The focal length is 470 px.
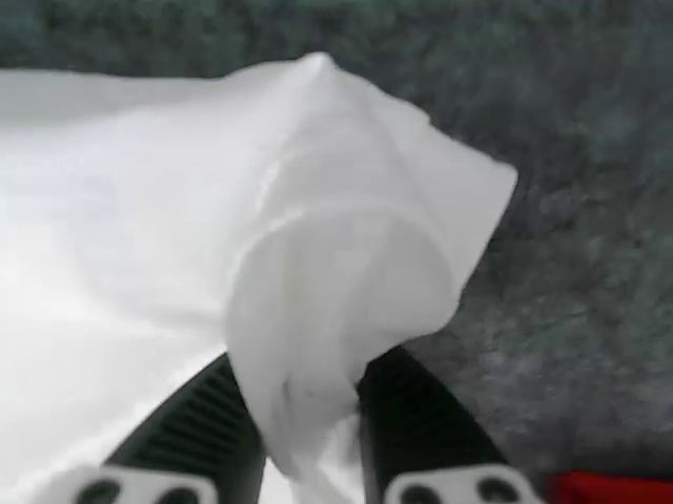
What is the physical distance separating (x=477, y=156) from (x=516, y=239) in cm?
2.4

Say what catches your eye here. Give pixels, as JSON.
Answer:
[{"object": "white shirt", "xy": [347, 282]}]

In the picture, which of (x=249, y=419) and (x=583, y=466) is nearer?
(x=249, y=419)

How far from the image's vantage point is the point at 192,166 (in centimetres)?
10.2

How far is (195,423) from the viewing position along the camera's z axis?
0.089 metres

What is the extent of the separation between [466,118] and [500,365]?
7.0cm

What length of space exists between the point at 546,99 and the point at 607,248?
0.131ft

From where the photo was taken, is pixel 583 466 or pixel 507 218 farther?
pixel 583 466

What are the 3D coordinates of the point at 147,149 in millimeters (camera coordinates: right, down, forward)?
(-42, -22, 101)

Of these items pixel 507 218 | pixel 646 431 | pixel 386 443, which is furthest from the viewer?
pixel 646 431

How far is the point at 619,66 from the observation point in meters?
0.093

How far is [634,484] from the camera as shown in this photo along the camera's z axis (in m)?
0.147

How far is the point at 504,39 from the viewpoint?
0.091 meters

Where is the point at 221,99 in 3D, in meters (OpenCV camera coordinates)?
(-0.025, -0.031, 0.095)

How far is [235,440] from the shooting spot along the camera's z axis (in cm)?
8.7

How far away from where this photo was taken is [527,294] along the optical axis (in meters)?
0.119

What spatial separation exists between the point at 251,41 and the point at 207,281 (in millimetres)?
56

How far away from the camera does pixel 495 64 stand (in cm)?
9.4
